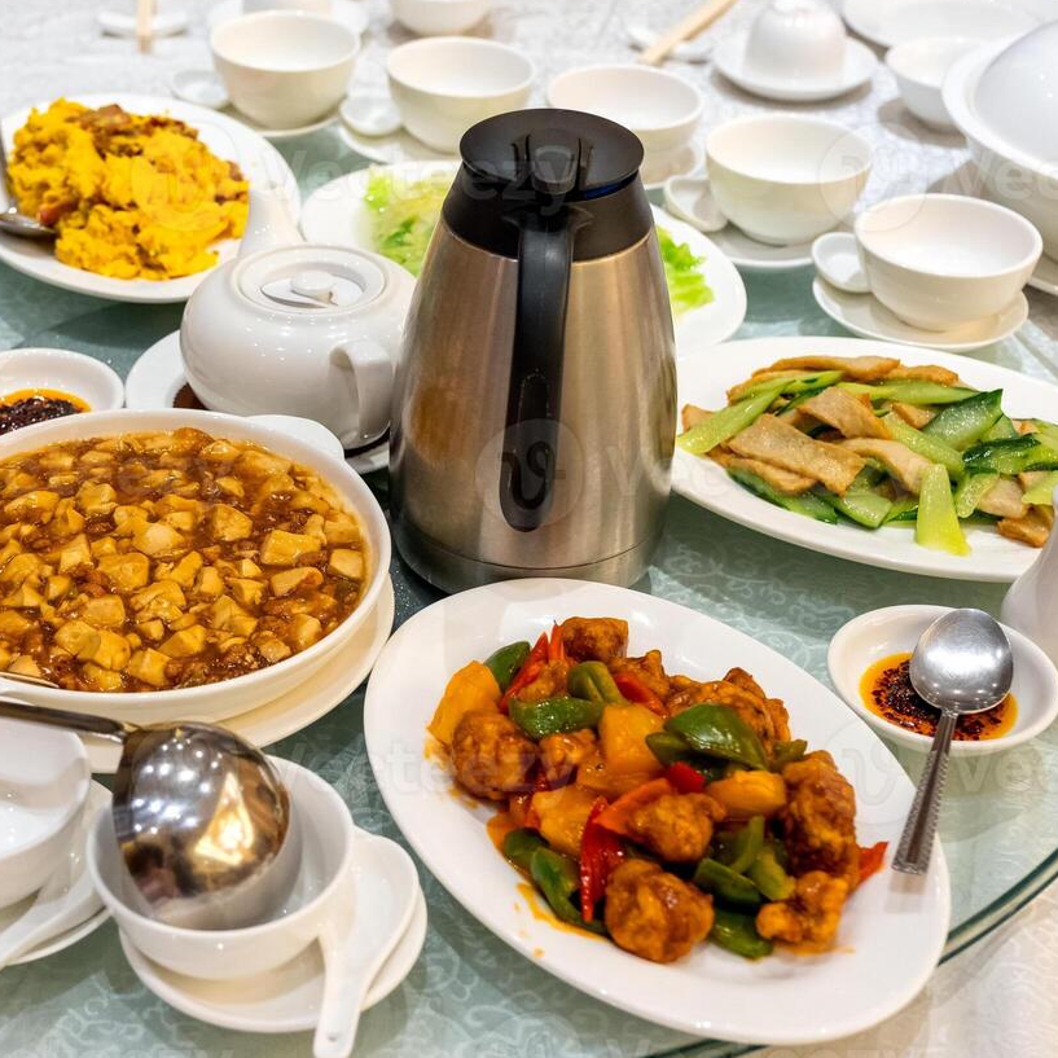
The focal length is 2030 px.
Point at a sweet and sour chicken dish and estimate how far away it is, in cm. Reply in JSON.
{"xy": [652, 795], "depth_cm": 77.9}
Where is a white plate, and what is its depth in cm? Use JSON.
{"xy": [589, 962], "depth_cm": 74.6}
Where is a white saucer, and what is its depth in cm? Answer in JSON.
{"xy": [241, 723], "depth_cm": 85.4}
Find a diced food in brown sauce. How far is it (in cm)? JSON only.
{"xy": [137, 563], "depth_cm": 89.8}
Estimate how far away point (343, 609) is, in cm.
88.1
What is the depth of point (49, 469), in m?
0.964
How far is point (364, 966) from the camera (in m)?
0.746
